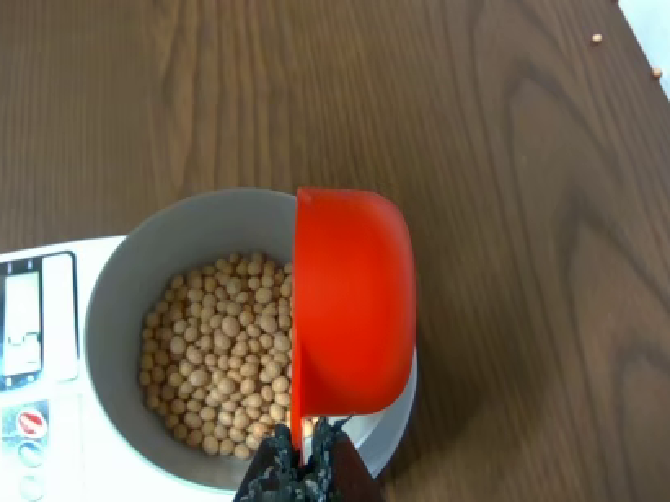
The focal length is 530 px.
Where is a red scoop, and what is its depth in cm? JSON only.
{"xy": [354, 261], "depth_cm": 12.5}
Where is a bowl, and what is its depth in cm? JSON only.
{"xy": [232, 220], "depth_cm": 23.2}
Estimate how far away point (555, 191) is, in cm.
33.7
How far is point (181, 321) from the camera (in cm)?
23.1
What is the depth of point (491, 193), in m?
0.33
